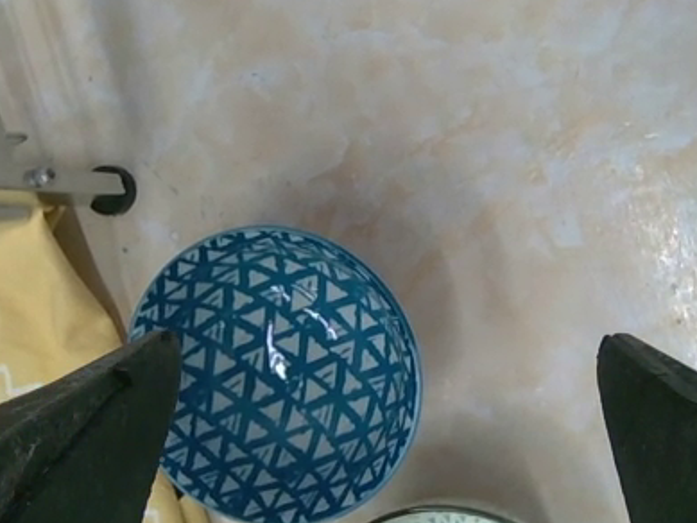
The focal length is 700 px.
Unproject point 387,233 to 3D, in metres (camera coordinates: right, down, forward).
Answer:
(0.018, -0.012, 0.309)

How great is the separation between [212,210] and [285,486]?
0.416 ft

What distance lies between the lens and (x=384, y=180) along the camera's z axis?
1.010ft

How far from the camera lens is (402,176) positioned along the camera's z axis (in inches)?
12.03

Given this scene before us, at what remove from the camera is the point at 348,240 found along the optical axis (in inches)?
12.35

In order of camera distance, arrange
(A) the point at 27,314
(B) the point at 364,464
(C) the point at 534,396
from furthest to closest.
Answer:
1. (A) the point at 27,314
2. (C) the point at 534,396
3. (B) the point at 364,464

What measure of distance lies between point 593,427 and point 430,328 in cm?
8.2

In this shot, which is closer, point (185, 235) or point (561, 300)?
point (561, 300)

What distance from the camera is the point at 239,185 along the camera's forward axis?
1.063 feet

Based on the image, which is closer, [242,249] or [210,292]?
[242,249]

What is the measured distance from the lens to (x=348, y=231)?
313 mm

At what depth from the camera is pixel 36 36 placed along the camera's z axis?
0.342 meters

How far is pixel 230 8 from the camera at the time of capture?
318 mm

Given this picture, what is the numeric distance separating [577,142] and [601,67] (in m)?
0.032

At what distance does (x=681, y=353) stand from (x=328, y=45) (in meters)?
0.201

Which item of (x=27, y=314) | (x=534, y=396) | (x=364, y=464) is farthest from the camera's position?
(x=27, y=314)

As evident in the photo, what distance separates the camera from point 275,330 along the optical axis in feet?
1.030

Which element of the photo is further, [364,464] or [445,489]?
[445,489]

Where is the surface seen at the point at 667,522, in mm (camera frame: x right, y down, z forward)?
(52, 43, 111)

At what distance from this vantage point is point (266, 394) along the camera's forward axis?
31.5cm

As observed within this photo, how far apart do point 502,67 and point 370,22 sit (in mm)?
61

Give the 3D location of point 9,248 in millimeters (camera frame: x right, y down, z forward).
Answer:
(-143, -6, 308)

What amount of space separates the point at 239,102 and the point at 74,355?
0.137m
